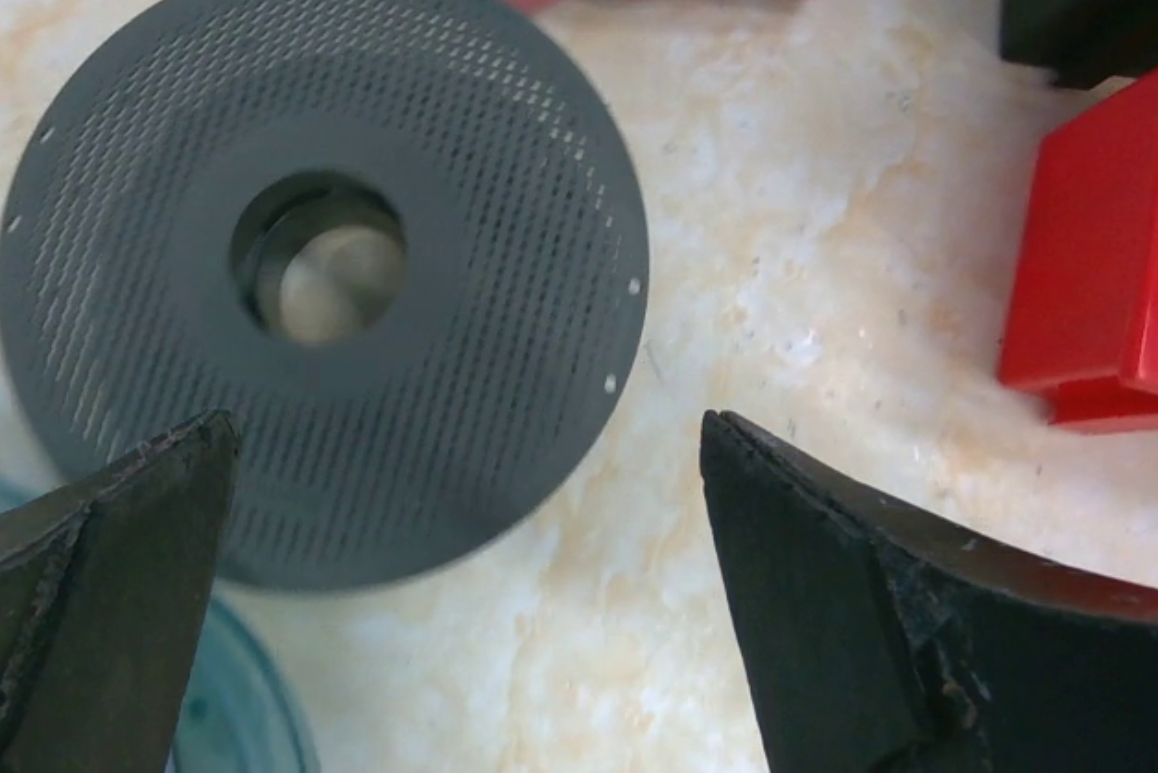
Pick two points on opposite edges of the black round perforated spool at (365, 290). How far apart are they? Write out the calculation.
Actual size ≈ 19.8 cm
Edges: (58, 96), (596, 436)
Apparent size = sqrt((596 - 58)^2 + (436 - 96)^2) = 636 px
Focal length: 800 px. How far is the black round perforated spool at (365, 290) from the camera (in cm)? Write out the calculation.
Distance from the camera = focal length * actual size / apparent size = 800 * 19.8 / 636 = 24.9 cm
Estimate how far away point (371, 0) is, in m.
0.25
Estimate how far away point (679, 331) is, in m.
0.30
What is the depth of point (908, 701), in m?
0.08
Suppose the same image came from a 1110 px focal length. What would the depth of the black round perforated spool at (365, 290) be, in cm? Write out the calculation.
Distance from the camera = focal length * actual size / apparent size = 1110 * 19.8 / 636 = 34.6 cm
